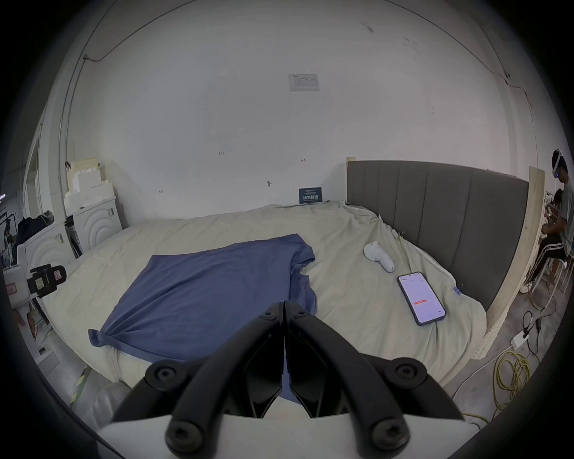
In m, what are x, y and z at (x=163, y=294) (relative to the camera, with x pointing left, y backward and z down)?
(0.363, -0.389, 0.189)

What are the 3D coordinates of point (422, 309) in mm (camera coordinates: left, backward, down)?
(-299, -270, 176)

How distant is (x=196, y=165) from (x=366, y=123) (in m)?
1.382

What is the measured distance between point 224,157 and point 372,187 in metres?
1.039

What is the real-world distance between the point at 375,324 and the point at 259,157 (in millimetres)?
1212

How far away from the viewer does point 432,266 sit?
0.340 metres

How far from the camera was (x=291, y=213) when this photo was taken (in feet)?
3.269

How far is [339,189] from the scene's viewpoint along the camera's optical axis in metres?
1.266

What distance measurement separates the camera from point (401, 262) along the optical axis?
0.431 m

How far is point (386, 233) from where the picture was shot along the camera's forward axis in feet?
1.859

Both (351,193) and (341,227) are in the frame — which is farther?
(351,193)

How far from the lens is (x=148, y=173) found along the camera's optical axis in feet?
3.773

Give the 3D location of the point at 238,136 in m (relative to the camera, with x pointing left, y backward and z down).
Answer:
(0.366, -1.107, -0.691)

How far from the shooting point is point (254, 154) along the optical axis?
1.160 metres

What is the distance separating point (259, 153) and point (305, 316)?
1.255m

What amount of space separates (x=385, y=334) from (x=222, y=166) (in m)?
1.343

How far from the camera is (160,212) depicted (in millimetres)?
1280

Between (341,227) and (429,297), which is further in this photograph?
(341,227)

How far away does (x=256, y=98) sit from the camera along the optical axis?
100.4cm

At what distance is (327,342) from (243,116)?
1373 millimetres

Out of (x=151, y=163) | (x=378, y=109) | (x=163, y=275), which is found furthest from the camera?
(x=151, y=163)

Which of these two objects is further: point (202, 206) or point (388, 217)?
point (202, 206)

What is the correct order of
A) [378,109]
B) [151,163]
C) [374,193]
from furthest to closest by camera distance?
[151,163]
[378,109]
[374,193]
